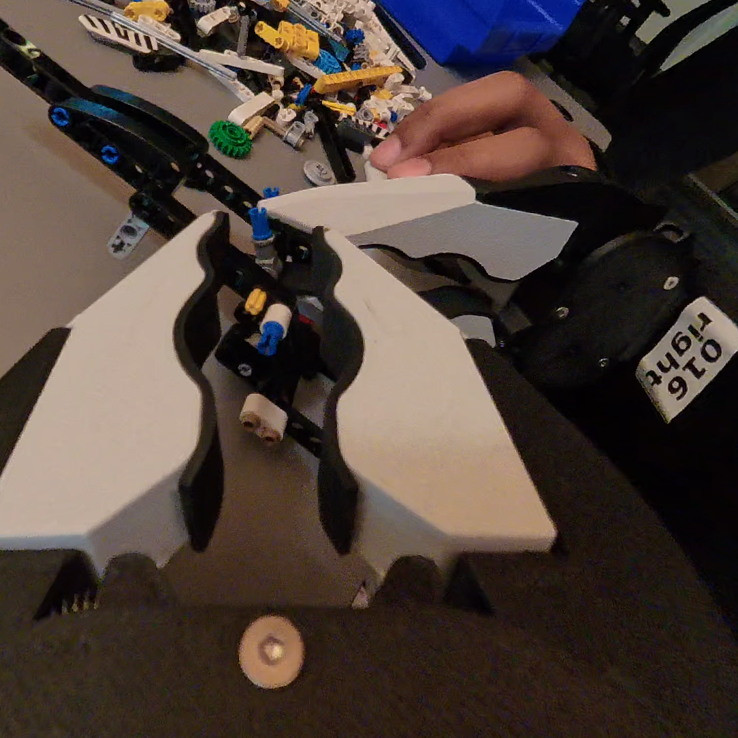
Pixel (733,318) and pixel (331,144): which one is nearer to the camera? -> pixel (733,318)
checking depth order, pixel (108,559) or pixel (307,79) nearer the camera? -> pixel (108,559)
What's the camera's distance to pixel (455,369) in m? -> 0.092
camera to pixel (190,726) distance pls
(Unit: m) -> 0.049
